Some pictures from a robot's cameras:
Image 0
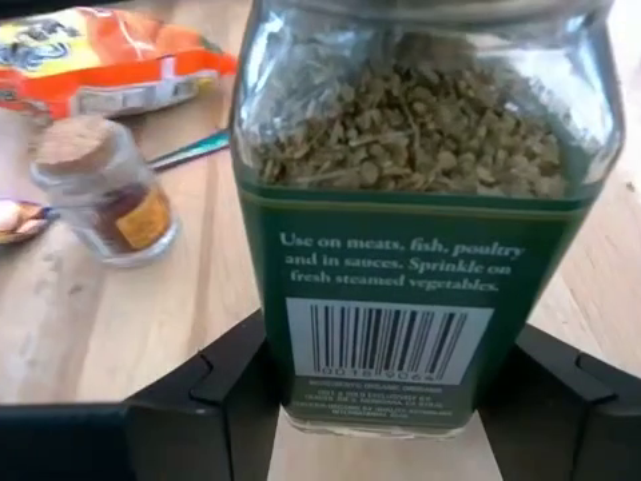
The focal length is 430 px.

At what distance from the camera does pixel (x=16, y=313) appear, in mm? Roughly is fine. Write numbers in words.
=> One hundred eighty-three millimetres
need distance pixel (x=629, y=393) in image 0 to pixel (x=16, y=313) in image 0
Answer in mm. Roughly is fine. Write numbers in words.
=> Two hundred twelve millimetres
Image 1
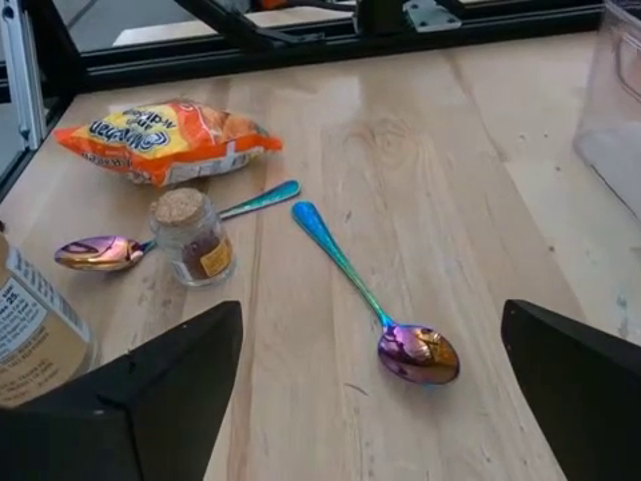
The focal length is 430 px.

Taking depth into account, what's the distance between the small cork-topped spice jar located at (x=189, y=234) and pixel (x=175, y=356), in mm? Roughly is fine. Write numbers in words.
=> One hundred eighty-six millimetres
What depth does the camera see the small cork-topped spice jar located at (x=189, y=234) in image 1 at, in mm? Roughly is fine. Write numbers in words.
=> Two hundred fifty-one millimetres
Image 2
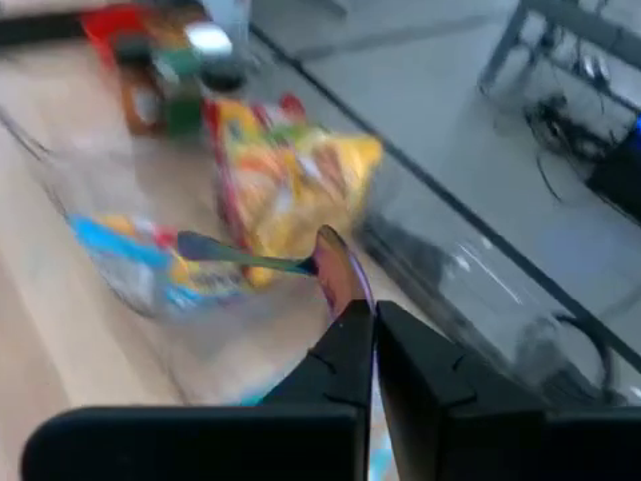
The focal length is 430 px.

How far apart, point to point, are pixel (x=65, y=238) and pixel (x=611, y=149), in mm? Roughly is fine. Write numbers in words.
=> Two thousand three hundred twenty-four millimetres
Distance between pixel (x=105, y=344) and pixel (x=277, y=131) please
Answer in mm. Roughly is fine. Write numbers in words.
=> Two hundred forty millimetres
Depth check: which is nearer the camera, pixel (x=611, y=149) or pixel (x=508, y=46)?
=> Pixel (x=611, y=149)
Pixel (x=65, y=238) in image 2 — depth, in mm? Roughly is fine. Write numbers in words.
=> Four hundred fifteen millimetres
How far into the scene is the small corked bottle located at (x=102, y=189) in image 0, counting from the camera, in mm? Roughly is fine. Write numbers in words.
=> One hundred sixty-three millimetres
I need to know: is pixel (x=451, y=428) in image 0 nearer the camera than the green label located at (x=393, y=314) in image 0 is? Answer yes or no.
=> No
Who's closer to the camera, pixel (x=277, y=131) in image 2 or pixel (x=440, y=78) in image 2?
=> Pixel (x=277, y=131) in image 2
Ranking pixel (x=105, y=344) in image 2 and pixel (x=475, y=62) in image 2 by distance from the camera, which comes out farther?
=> Pixel (x=475, y=62) in image 2
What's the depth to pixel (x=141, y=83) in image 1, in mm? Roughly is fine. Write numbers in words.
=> Four hundred ninety millimetres
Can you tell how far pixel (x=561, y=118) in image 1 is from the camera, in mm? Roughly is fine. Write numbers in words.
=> Three hundred sixty-four millimetres
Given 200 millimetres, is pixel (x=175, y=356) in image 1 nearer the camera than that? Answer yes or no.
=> Yes
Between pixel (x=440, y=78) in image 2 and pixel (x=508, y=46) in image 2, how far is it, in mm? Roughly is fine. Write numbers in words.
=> Three hundred ninety-nine millimetres
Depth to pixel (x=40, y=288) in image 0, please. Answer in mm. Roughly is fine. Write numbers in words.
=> One hundred eighty-nine millimetres
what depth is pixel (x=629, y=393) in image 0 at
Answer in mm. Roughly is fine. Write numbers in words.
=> Fifty-nine millimetres
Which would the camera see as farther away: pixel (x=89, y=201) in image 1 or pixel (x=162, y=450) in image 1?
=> Pixel (x=89, y=201) in image 1
